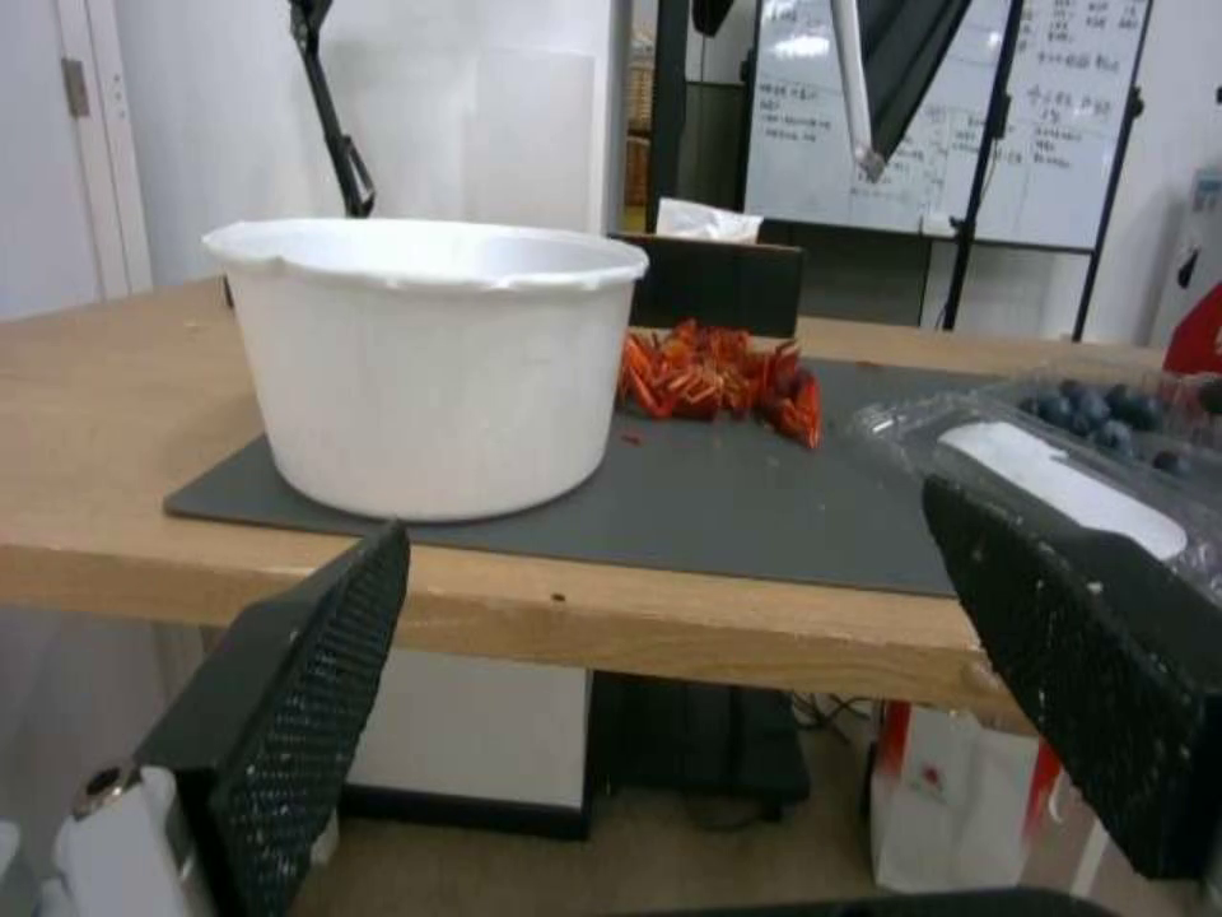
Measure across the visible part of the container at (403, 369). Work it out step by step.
True size: about 17.6 cm
Edge pixels: (248, 361), (615, 381)
Apparent size = sqrt((615 - 248)^2 + (381 - 361)^2) = 368 px
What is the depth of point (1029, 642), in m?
0.089
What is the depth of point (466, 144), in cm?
83.2
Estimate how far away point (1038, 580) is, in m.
0.086
